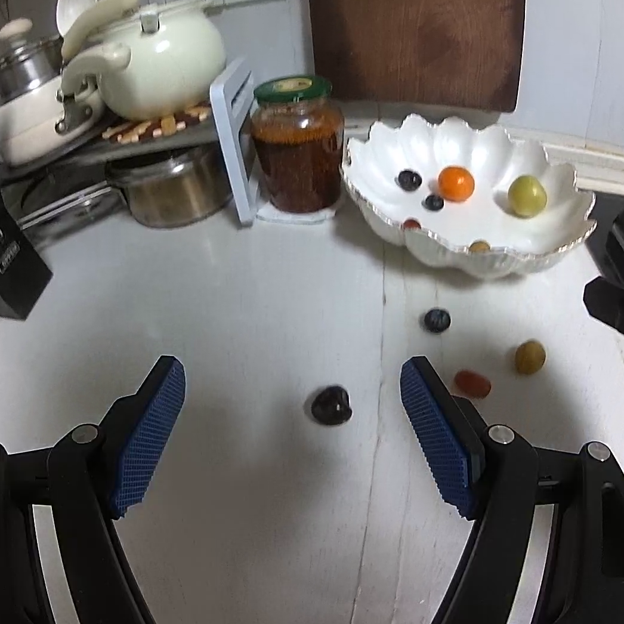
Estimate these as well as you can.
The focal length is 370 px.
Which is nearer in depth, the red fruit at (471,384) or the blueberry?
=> The red fruit is nearer the lens.
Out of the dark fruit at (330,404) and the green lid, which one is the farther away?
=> The green lid lies farther out.
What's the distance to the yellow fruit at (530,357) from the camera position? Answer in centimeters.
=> It's roughly 23 cm from the lens.
